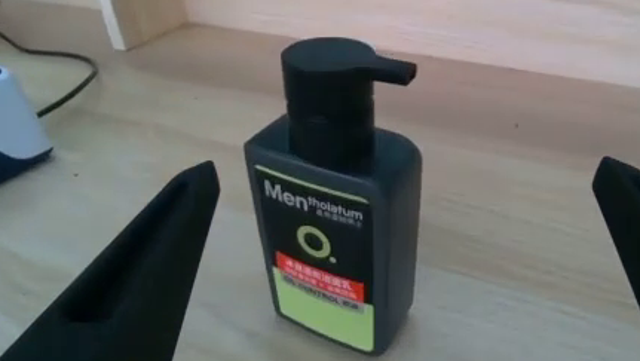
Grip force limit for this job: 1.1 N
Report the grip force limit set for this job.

1.1 N

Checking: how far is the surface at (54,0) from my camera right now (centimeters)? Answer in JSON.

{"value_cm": 71.1}

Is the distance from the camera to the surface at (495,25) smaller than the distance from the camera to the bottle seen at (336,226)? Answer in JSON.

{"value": false}

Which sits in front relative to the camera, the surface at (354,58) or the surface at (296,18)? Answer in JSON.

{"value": "surface at (354,58)"}

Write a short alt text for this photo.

A Mentholatum container stands on a pale wooden surface between two gripper fingers.

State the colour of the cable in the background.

black

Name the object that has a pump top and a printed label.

a pump bottle

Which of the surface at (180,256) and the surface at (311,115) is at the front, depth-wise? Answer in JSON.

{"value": "surface at (180,256)"}

